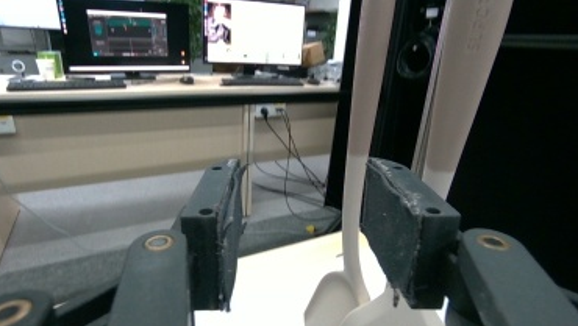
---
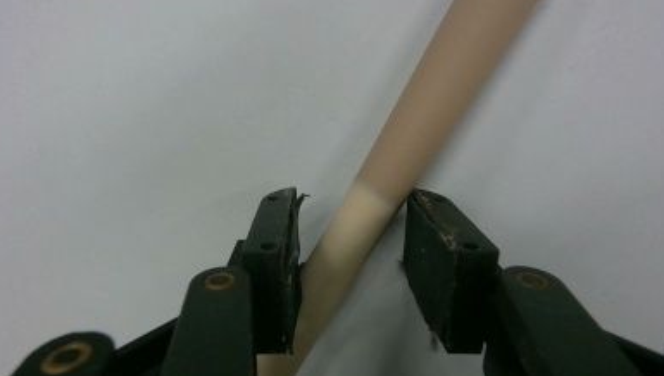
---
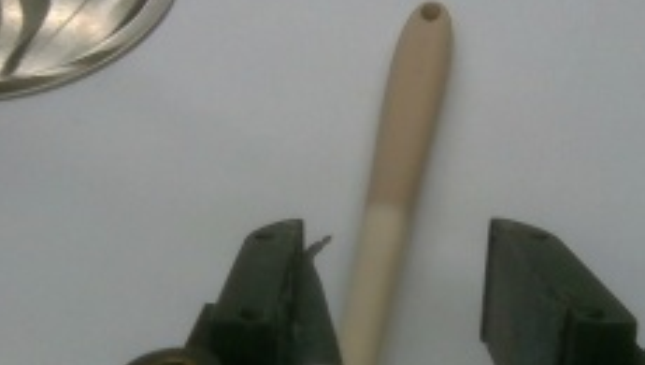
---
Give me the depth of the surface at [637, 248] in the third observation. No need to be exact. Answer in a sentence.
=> The z-distance from the camera to the surface at [637, 248] in the third observation is 20cm.
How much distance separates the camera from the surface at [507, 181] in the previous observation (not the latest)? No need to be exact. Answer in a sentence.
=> The scene depth at the surface at [507, 181] in the previous observation (not the latest) is 12cm.
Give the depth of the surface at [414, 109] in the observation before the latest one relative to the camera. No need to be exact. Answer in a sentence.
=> The scene depth at the surface at [414, 109] in the observation before the latest one is 9cm.
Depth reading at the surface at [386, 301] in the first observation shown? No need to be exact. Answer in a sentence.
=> Seen from the camera, the surface at [386, 301] in the first observation shown lies at a depth of 23cm.
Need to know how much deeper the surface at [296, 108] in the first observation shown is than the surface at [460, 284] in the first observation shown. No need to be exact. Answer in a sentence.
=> How much farther the surface at [296, 108] in the first observation shown is than the surface at [460, 284] in the first observation shown from the camera: 184cm.
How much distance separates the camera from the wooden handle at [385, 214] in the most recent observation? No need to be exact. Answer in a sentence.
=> From where the picture was taken, the wooden handle at [385, 214] in the most recent observation is about 21cm away.
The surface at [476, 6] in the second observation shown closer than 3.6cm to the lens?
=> no
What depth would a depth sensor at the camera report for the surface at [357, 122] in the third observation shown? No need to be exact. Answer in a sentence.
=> From where the picture was taken, the surface at [357, 122] in the third observation shown is about 25cm away.
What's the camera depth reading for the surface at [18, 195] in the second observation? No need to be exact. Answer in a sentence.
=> The surface at [18, 195] in the second observation lies at roughly 14cm from the camera.
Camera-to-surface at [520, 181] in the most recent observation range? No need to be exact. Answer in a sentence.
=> From the lens, the surface at [520, 181] in the most recent observation is about 22cm away.
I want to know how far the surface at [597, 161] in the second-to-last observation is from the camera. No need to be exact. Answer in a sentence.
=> Looking through the camera, the surface at [597, 161] in the second-to-last observation is about 12cm away.
